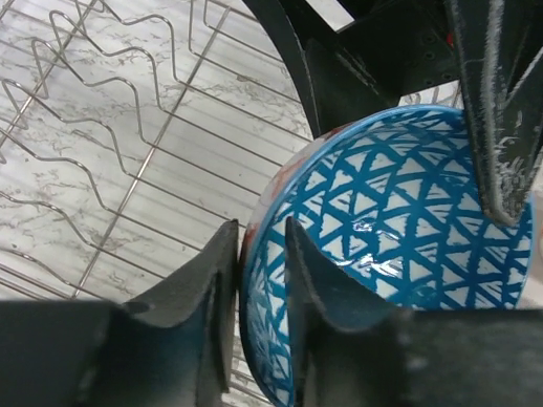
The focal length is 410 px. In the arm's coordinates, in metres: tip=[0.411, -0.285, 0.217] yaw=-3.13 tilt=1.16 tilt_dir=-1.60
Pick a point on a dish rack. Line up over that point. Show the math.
Dish rack: pixel (114, 113)
Where the gripper would land: (261, 229)
Gap right in the picture ≈ -0.115 m
Gap up in the picture ≈ 0.132 m
Picture right, in the arm's axes = (cos(yaw), sin(yaw)) = (cos(-3.13), sin(-3.13)) = (-1.000, -0.012)
Picture up, in the arm's axes = (-sin(yaw), cos(yaw)) = (0.012, -1.000)
Move = gap right · picture right + gap up · picture up = -0.115 · (-1.000, -0.012) + 0.132 · (0.012, -1.000) = (0.117, -0.131) m
Goal = tip + move = (0.411, -0.285) + (0.117, -0.131) = (0.528, -0.416) m
Length of the move = √(0.117² + (-0.131)²) = 0.176 m
Already lined up (within 0.02 m)? 0.176 ≥ 0.02, so no
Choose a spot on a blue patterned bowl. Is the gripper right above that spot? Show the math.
Blue patterned bowl: pixel (379, 191)
Where the gripper would land: (261, 229)
Gap right in the picture ≈ 0.053 m
Gap up in the picture ≈ 0.019 m
Picture right, in the arm's axes = (cos(yaw), sin(yaw)) = (cos(-3.13), sin(-3.13)) = (-1.000, -0.012)
Picture up, in the arm's axes = (-sin(yaw), cos(yaw)) = (0.012, -1.000)
Move = gap right · picture right + gap up · picture up = 0.053 · (-1.000, -0.012) + 0.019 · (0.012, -1.000) = (-0.053, -0.020) m
Goal = tip + move = (0.411, -0.285) + (-0.053, -0.020) = (0.358, -0.305) m
Length of the move = √((-0.053)² + (-0.020)²) = 0.057 m
Lined up (within 0.02 m)? 0.057 ≥ 0.02, so no
